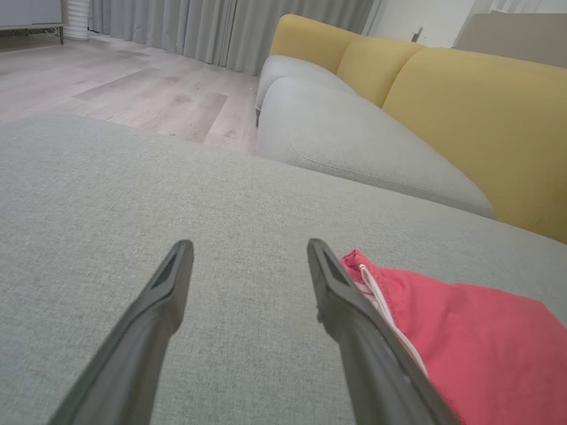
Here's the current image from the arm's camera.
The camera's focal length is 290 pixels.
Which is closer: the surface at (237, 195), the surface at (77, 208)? Going with the surface at (77, 208).
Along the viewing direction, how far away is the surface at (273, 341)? Roughly 0.191 m.
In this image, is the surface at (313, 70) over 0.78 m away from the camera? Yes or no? Yes
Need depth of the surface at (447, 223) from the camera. 0.430 m or so.
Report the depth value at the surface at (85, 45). About 2.400 m from the camera.
